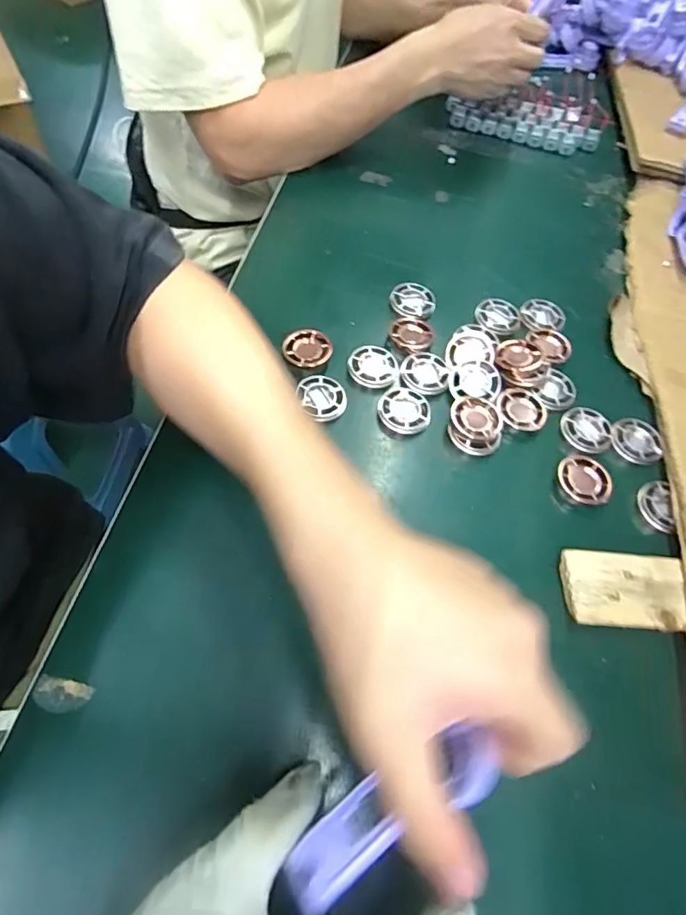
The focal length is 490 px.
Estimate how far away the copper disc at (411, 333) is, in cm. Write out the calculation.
Edge pixels: (388, 335), (434, 335)
True size ~ 3.9 cm
Size in pixels = 434 - 388 = 46 px
Depth = focal length * true size / size in pixels = 490 * 3.9 / 46 = 41.5 cm
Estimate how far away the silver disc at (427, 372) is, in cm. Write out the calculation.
Edge pixels: (399, 374), (450, 374)
True size ~ 4.1 cm
Size in pixels = 450 - 399 = 51 px
Depth = focal length * true size / size in pixels = 490 * 4.1 / 51 = 39.4 cm
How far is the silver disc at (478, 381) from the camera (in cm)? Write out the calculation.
Edge pixels: (449, 381), (502, 381)
True size ~ 4.2 cm
Size in pixels = 502 - 449 = 53 px
Depth = focal length * true size / size in pixels = 490 * 4.2 / 53 = 38.8 cm
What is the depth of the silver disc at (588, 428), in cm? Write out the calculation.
Edge pixels: (559, 431), (611, 431)
True size ~ 4.1 cm
Size in pixels = 611 - 559 = 52 px
Depth = focal length * true size / size in pixels = 490 * 4.1 / 52 = 38.6 cm
